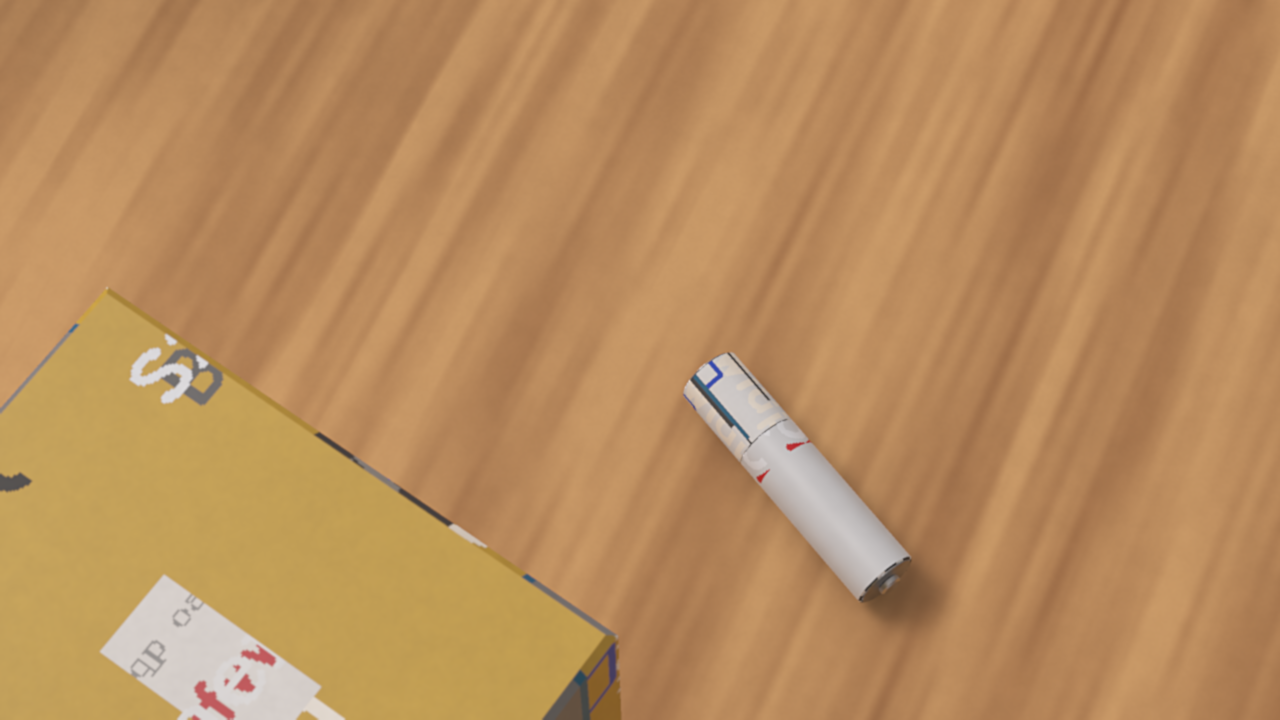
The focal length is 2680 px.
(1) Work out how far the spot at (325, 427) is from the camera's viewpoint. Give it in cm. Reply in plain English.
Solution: In camera coordinates, the spot at (325, 427) has a depth of 42.6 cm.
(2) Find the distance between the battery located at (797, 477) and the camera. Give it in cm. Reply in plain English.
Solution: In camera coordinates, the battery located at (797, 477) has a depth of 41.1 cm.
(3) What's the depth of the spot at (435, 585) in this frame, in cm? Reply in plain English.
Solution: In camera coordinates, the spot at (435, 585) has a depth of 24.2 cm.
